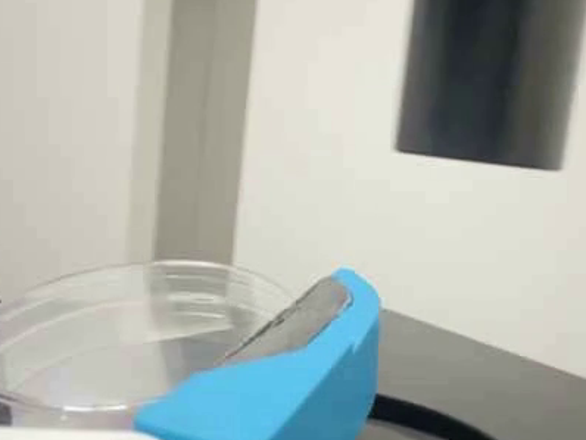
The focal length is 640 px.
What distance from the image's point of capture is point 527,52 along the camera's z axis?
146 millimetres

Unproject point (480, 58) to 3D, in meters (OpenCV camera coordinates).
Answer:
(0.044, -0.038, 0.148)

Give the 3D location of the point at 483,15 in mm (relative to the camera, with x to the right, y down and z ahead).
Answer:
(44, -48, 147)

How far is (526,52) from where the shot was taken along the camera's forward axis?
14.6 centimetres

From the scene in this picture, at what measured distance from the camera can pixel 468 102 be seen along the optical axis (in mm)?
150

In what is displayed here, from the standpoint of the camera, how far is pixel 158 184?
0.275 m

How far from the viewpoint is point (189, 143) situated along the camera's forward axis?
27.9 cm

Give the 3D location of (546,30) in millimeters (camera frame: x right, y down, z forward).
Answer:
(59, -44, 146)

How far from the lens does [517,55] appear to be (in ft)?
0.479

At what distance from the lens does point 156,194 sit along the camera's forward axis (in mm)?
275

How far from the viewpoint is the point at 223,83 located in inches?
11.16

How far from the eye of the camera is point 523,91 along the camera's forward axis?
14.7cm
